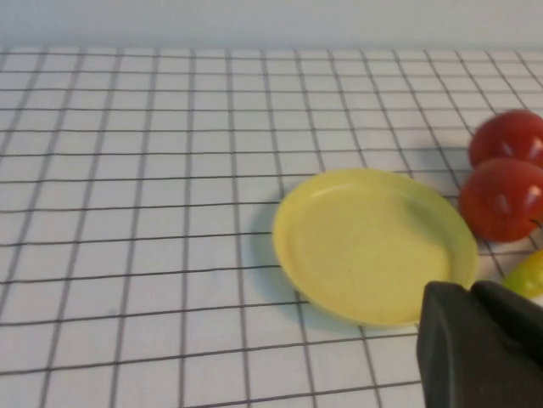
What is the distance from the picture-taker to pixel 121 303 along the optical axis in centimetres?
41.6

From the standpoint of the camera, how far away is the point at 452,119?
0.608 m

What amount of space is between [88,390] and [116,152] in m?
0.258

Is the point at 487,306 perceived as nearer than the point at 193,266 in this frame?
Yes

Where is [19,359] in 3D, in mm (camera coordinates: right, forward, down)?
(-182, 379, 109)

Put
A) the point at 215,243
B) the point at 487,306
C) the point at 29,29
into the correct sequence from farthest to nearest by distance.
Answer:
the point at 29,29, the point at 215,243, the point at 487,306

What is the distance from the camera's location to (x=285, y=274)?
1.456 ft

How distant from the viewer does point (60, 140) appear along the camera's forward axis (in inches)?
21.58

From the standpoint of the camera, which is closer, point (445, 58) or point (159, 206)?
point (159, 206)

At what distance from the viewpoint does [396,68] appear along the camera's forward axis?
681mm

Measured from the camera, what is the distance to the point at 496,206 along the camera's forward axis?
0.446 meters

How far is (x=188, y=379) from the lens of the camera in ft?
1.234

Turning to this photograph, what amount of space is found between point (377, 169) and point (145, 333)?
0.275 metres

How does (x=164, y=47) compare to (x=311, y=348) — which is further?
(x=164, y=47)

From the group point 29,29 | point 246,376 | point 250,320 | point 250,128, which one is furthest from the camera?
point 29,29

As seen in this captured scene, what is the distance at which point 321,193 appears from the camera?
50.9 cm

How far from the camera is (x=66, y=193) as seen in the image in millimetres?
497

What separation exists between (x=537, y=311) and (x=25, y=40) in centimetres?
73.1

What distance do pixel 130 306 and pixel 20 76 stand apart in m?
0.368

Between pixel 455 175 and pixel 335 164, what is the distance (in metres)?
0.125

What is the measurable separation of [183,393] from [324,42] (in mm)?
532

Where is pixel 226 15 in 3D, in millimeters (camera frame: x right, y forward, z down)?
(-55, 688, -261)

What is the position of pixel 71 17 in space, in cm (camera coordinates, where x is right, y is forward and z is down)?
(-25.3, 66.5, -24.9)
